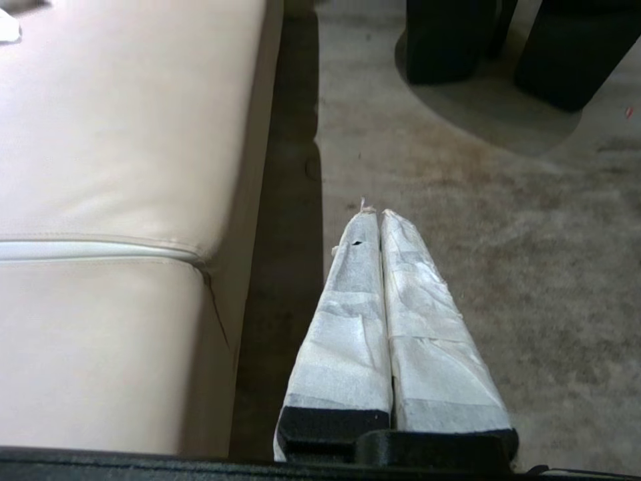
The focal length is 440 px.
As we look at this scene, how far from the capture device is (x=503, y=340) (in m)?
0.807

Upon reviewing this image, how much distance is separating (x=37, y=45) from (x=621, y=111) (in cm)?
151.8

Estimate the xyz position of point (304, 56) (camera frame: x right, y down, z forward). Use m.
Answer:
(-0.056, -0.627, 1.487)

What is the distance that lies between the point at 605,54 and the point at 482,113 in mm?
343

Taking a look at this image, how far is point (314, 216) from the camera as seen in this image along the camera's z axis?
3.287ft

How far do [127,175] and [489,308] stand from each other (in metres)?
0.698

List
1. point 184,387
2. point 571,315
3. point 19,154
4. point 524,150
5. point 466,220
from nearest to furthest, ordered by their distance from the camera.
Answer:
point 184,387 < point 19,154 < point 571,315 < point 466,220 < point 524,150

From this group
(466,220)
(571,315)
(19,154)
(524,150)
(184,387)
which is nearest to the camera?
(184,387)

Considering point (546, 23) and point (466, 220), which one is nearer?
point (466, 220)

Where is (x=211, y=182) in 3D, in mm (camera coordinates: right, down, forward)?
(-114, -61, 460)

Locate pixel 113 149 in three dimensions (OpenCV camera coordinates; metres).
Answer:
(-0.221, -0.097, 0.472)

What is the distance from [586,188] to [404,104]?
21.94 inches

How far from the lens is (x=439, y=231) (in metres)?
0.979

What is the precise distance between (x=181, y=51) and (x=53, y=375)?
0.474 m

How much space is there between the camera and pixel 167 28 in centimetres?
65.9

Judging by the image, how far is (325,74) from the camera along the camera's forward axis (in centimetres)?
141.3

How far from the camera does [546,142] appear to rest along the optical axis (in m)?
1.210

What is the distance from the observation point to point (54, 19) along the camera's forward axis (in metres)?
0.654

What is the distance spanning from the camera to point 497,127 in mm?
1246

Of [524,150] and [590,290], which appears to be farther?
[524,150]

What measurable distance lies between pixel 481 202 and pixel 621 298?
0.363 m

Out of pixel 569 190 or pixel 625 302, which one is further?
pixel 569 190

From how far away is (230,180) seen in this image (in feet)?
1.550
